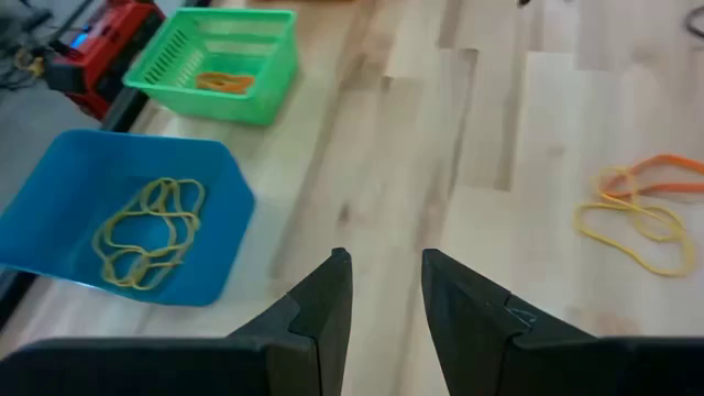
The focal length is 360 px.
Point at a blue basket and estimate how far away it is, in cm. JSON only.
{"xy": [99, 165], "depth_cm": 34.6}
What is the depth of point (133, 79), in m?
0.35
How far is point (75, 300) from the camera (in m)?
0.32
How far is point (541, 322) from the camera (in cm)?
6.2
